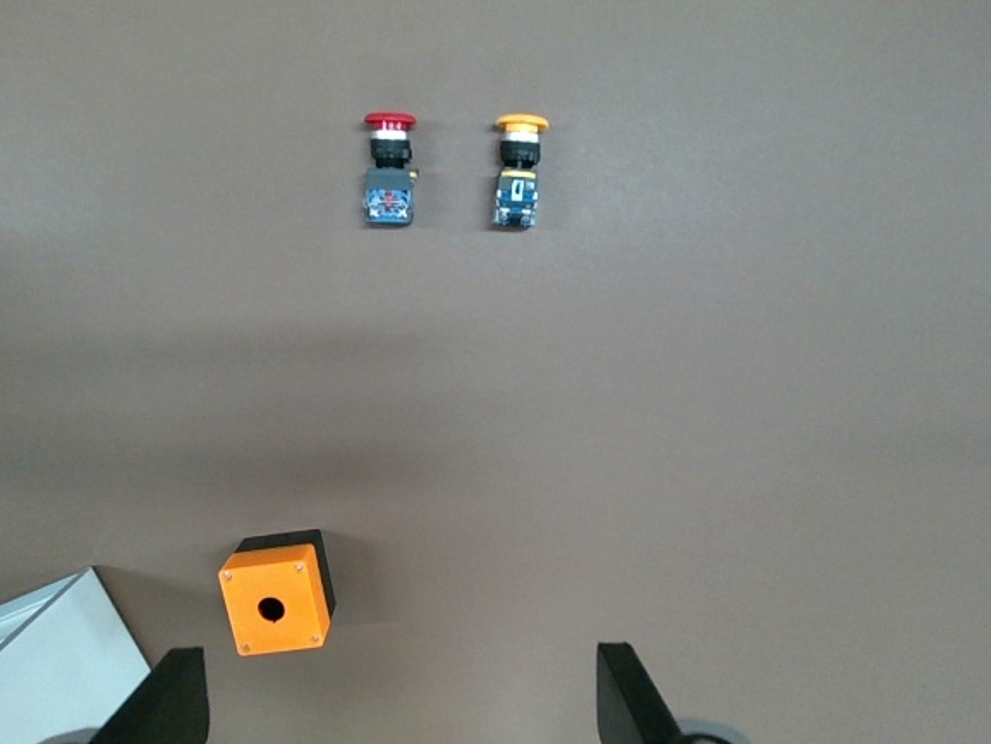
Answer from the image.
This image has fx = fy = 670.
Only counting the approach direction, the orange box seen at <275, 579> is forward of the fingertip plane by 0.354 metres.
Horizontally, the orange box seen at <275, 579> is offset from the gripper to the left.
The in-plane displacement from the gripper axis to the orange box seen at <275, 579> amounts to 0.121 metres to the left and 0.113 metres down.
